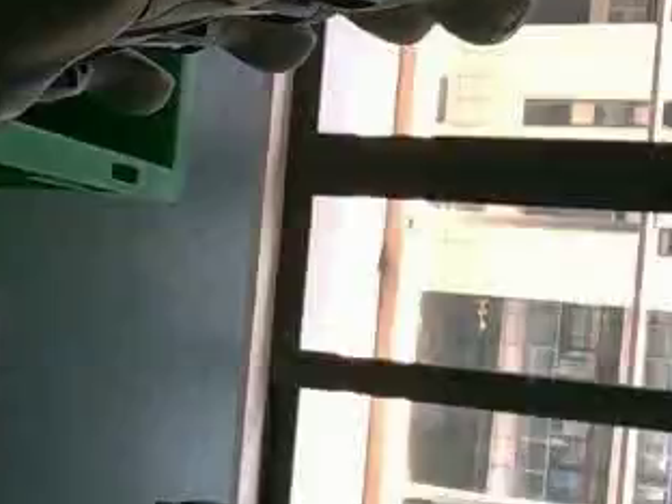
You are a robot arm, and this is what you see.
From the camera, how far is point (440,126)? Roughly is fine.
2.1 m
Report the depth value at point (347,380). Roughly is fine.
2.1 m
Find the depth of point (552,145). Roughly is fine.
2.0 m
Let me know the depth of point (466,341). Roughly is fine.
2.0 m
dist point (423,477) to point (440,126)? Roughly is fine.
0.8 m
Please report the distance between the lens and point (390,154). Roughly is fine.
2.1 m
